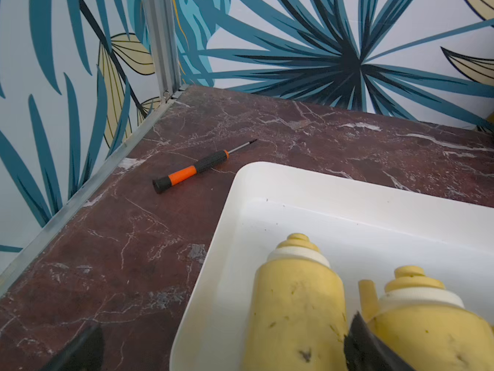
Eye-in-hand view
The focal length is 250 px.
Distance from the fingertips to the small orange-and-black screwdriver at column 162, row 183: 19.1 cm.
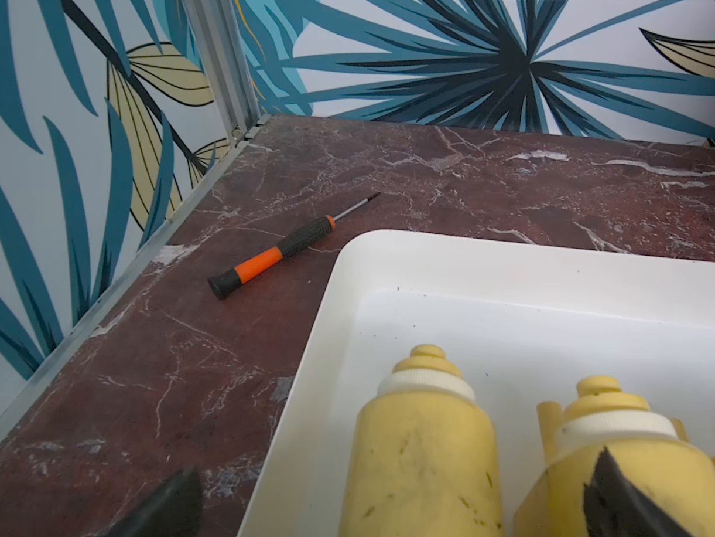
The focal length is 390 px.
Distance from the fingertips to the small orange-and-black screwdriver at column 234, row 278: 19.7 cm.
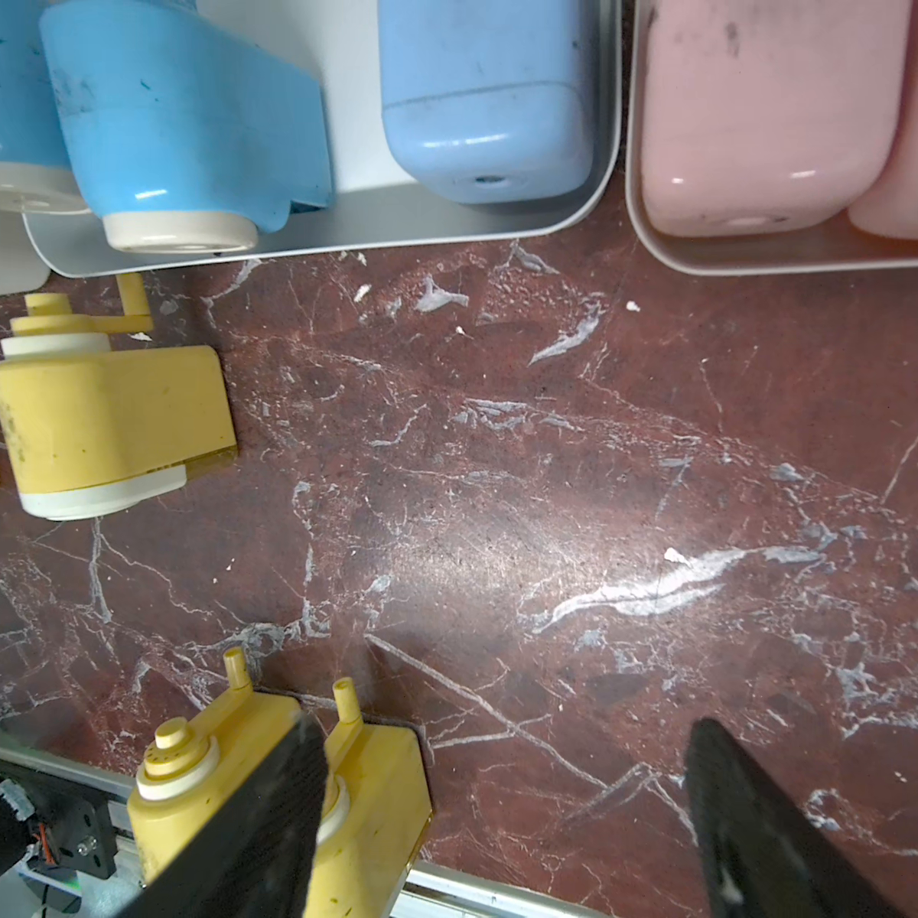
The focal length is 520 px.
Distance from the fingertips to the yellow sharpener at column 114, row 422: 21.7 cm.
